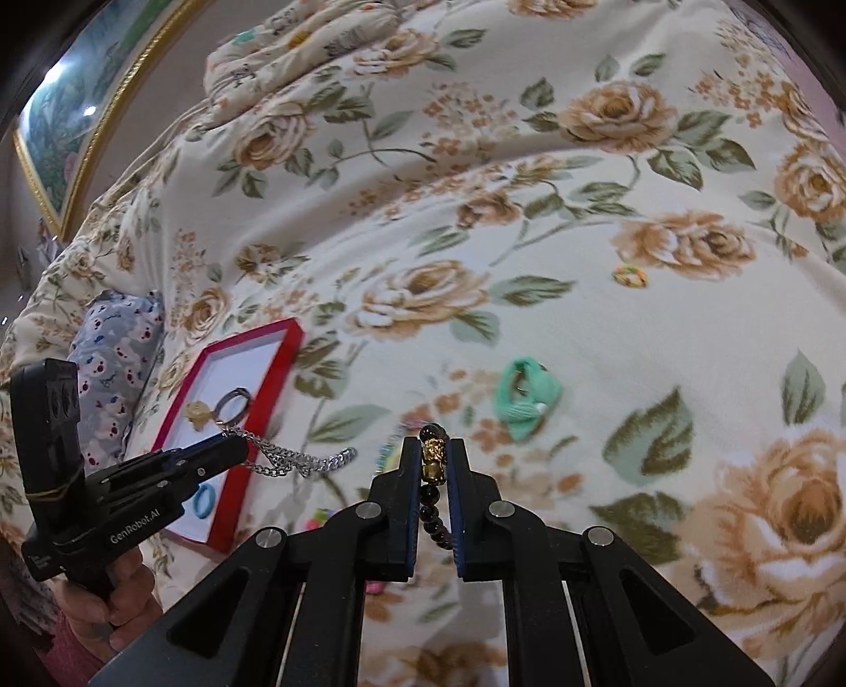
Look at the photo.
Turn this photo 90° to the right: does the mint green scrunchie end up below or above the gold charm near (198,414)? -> Below.
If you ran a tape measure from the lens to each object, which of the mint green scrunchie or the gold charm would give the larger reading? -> The gold charm.
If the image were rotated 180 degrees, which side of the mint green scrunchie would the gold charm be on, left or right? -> Right.
